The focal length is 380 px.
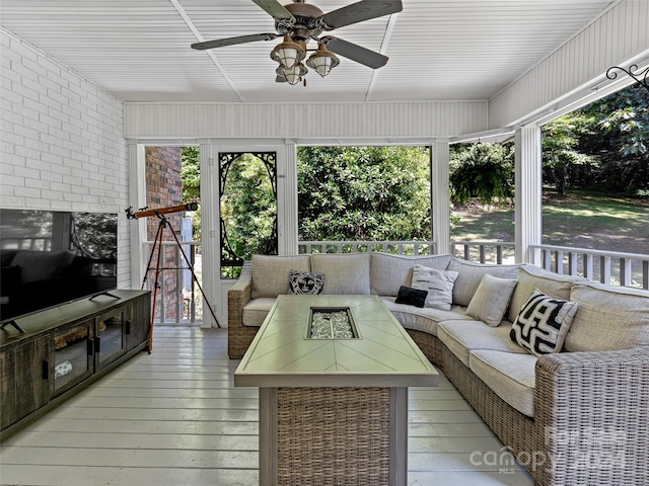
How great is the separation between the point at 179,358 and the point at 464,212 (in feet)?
19.0

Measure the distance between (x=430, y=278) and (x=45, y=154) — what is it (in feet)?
11.9

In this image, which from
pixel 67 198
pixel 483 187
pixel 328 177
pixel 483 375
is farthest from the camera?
pixel 328 177

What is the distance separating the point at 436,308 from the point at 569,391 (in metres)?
1.92

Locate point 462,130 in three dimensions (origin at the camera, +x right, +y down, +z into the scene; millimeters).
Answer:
(1680, -1373, 4574)

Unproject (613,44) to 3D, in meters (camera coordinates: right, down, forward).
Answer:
(1.94, -1.34, 2.53)

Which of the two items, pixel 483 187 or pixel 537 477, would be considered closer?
pixel 537 477

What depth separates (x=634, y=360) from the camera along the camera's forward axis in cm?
168

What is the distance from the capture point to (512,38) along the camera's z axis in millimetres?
2969

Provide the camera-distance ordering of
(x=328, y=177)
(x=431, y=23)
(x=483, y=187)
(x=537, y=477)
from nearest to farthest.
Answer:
1. (x=537, y=477)
2. (x=431, y=23)
3. (x=483, y=187)
4. (x=328, y=177)

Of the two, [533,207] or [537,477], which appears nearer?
[537,477]

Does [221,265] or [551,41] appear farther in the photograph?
[221,265]

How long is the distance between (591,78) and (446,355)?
92.0 inches

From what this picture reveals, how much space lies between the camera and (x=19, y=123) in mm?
2922

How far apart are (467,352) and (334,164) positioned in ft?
17.0

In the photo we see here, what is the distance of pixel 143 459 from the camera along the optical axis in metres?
2.01

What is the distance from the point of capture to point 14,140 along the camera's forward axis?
2.87 metres

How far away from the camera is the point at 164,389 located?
9.46ft

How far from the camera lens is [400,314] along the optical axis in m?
3.49

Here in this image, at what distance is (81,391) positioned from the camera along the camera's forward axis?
2.85 meters

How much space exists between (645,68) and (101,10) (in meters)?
3.60

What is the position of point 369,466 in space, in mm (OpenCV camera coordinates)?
(204, 1012, 1706)

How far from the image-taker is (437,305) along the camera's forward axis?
3.58m
